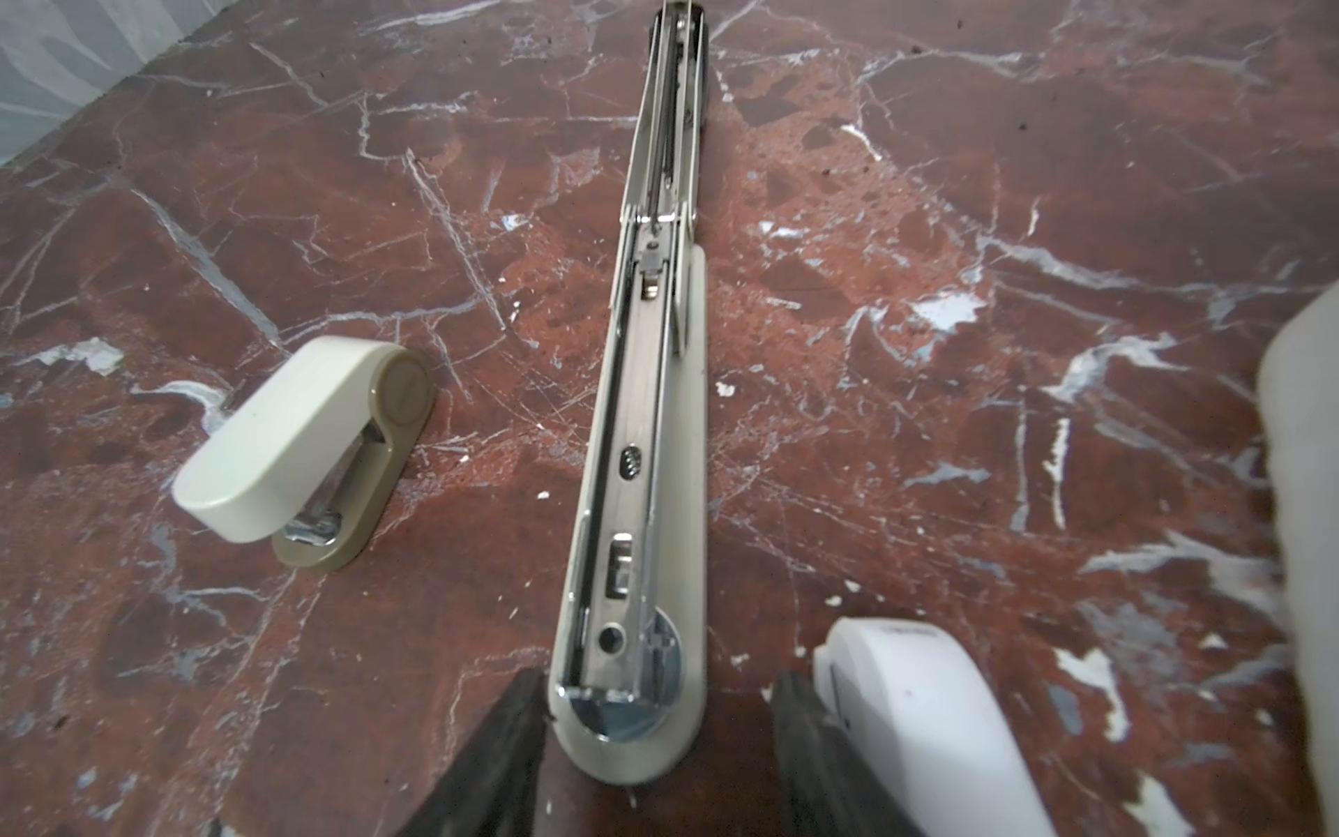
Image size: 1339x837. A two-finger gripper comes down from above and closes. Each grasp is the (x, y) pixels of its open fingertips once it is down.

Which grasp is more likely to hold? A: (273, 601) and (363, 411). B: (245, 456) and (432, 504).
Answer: B

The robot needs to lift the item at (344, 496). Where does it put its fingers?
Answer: [[277, 604], [414, 338]]

